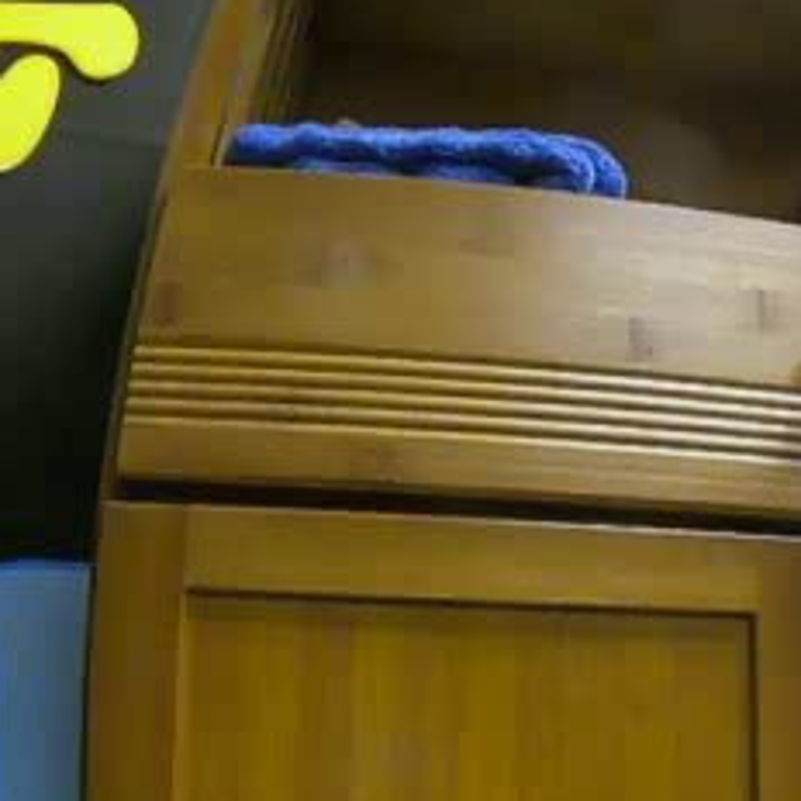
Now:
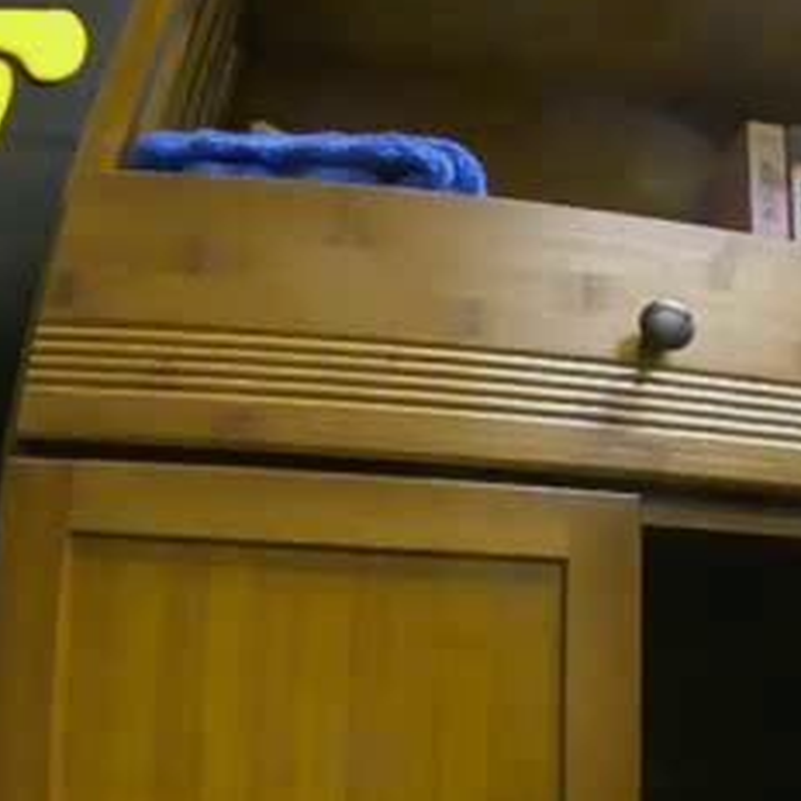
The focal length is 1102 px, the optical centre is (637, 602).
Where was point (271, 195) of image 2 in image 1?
[397, 196]
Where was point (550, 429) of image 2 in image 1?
[727, 466]
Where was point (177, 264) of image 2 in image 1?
[295, 274]
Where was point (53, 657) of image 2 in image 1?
[171, 730]
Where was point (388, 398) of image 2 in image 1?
[546, 431]
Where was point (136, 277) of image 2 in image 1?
[248, 290]
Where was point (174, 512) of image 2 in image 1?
[309, 564]
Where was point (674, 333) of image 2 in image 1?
out of view
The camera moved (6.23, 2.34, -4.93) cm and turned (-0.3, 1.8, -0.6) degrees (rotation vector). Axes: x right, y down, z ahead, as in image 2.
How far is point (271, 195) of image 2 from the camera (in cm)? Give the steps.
Same point in image 1: (397, 196)
Lens distortion: too large to triangulate
Depth by eye ~ 46.7 cm
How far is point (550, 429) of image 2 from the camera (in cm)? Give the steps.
Same point in image 1: (727, 466)
Lens distortion: too large to triangulate
Depth by eye ~ 47.7 cm
